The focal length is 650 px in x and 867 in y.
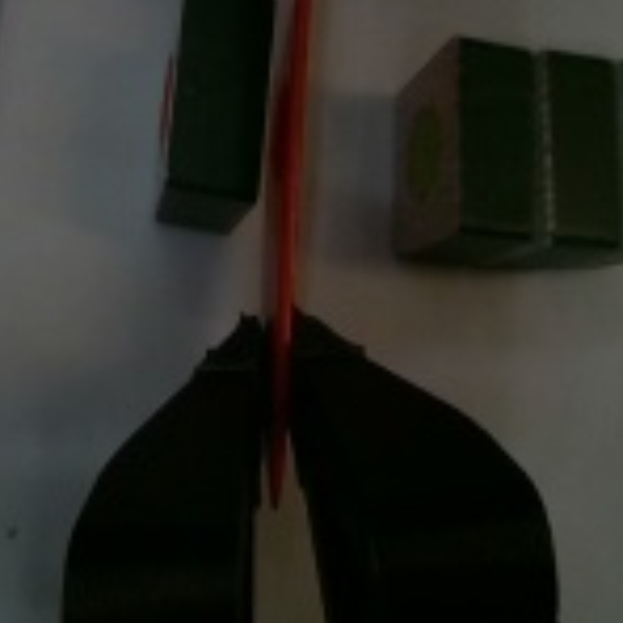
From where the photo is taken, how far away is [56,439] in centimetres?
14.4

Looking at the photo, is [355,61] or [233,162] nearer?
[233,162]

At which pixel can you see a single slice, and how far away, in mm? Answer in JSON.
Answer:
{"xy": [225, 107], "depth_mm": 125}

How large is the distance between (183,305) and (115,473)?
2.86 inches

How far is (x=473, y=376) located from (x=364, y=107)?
59 mm

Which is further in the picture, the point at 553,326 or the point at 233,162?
the point at 553,326

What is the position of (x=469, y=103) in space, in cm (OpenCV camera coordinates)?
(3.3, -3.3, 13.7)

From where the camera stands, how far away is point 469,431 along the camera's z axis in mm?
90

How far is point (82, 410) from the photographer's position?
0.478 ft

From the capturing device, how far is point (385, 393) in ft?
0.33

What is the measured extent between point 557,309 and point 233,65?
102 millimetres

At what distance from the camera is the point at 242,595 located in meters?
0.07

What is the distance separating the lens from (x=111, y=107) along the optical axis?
15.2cm

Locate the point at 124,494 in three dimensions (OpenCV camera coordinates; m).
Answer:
(-0.023, 0.017, 0.079)

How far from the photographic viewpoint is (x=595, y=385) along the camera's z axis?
17.8 cm

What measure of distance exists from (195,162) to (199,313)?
38 millimetres

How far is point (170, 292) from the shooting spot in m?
0.15

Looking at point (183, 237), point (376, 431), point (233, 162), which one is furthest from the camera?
point (183, 237)
